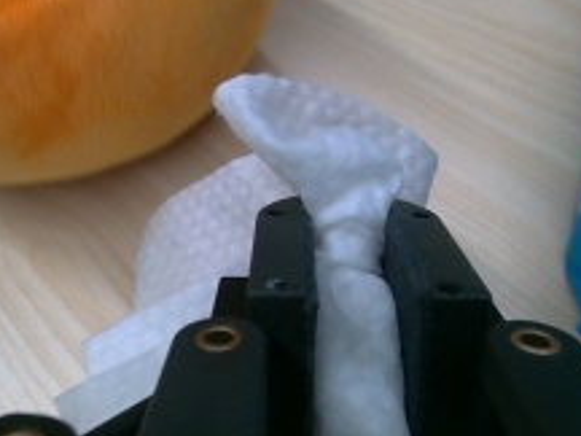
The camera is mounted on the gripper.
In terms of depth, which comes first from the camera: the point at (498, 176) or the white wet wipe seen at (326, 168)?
the white wet wipe seen at (326, 168)

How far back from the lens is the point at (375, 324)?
about 8.4 centimeters

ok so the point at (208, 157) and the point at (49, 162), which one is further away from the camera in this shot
the point at (208, 157)

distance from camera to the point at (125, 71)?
about 13.3 centimeters

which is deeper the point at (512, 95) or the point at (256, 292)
the point at (512, 95)

